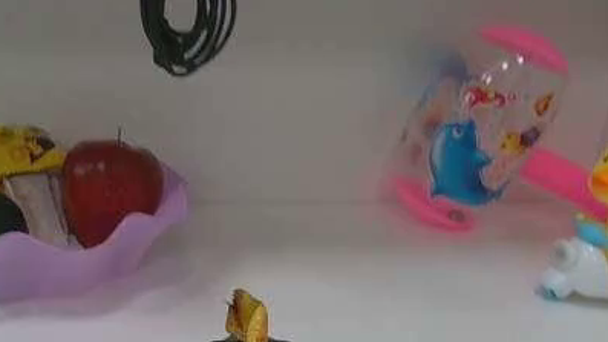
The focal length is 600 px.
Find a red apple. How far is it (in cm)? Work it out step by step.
Pixel: (111, 177)
Edge pixels: (63, 193), (161, 193)
Size in the image = 161 - 63 = 98 px
Real size ≈ 6.8 cm
Depth = focal length × real size / size in the image = 600 × 6.8 / 98 = 41.6 cm
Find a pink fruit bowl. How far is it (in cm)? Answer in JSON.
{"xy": [16, 269], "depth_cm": 34.9}
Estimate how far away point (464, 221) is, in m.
0.524
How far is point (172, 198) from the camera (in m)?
0.428
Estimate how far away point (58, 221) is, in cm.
42.3
